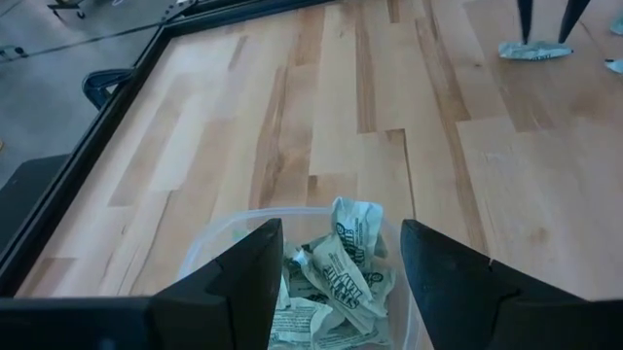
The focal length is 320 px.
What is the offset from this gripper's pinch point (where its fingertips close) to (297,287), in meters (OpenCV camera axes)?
(-0.020, 0.044, 0.071)

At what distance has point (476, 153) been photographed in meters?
0.25

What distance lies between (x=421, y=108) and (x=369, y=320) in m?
0.20

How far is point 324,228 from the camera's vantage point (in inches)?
9.77

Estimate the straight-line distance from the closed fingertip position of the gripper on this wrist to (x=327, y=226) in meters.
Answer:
0.14

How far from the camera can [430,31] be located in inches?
14.23

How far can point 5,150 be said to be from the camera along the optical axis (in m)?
2.21

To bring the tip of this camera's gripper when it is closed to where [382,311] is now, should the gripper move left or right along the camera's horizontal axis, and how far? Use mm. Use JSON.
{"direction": "right", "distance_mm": 26}

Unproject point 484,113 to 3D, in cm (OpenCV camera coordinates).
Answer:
(14.9, -5.7, 27.4)

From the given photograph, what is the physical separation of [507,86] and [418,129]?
0.09 meters

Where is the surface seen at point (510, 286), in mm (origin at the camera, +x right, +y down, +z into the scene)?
(39, 21, 62)

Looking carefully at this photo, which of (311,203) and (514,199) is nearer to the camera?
(514,199)

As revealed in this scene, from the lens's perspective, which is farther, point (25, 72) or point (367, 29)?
point (25, 72)

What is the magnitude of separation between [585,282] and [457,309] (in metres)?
0.17

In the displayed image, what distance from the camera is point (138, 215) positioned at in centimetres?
30.7

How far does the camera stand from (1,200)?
1827 millimetres

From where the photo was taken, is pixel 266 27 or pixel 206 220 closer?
pixel 206 220

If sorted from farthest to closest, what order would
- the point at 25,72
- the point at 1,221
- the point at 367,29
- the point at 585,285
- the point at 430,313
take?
the point at 25,72, the point at 1,221, the point at 367,29, the point at 585,285, the point at 430,313

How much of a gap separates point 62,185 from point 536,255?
1.448 feet

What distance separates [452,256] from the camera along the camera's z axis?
7.6 cm

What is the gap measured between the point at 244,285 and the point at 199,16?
566 millimetres

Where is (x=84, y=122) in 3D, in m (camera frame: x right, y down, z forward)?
(-1.593, -0.388, 2.162)

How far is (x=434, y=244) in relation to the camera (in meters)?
0.08

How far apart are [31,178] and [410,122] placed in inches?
94.98

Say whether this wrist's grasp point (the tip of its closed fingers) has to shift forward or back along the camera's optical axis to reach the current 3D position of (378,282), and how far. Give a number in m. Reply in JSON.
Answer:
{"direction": "forward", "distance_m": 0.088}

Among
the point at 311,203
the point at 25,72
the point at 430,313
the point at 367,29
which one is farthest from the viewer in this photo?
the point at 25,72

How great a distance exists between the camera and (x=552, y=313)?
4.7 centimetres
